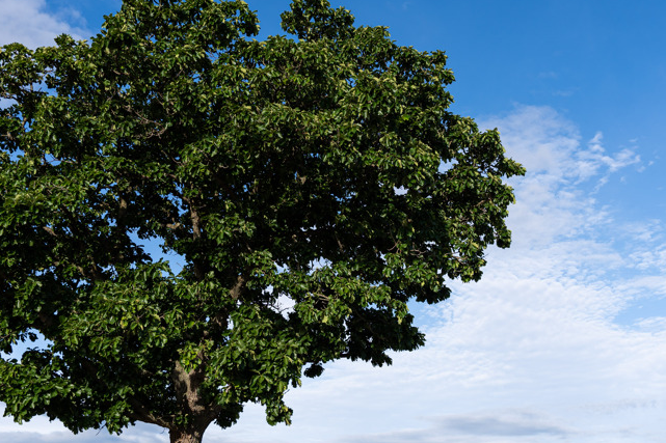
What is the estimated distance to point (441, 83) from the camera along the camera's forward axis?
2097 centimetres

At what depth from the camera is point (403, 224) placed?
63.0 ft

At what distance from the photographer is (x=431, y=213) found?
20103 millimetres

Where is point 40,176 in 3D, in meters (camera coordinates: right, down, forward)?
(-8.64, -1.34, 19.31)

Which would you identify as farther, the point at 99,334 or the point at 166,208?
the point at 166,208

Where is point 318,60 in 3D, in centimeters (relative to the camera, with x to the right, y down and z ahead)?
(-44, -512, 2001)

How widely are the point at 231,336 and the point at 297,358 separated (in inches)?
78.3

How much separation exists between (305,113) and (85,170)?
6.53 meters

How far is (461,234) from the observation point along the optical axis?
20938mm

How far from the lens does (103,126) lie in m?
19.5

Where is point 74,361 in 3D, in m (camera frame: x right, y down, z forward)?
(-7.43, 4.04, 18.83)

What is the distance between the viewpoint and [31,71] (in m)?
21.0

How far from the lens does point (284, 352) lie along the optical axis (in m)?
17.5

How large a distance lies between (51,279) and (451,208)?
506 inches

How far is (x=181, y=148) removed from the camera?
20.4 meters

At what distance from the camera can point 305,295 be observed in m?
18.7

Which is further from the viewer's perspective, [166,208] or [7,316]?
[166,208]

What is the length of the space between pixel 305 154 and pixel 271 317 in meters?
5.18

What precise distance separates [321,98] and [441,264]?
6.57m

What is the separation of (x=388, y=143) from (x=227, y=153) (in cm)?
480

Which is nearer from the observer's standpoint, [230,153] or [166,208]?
[230,153]
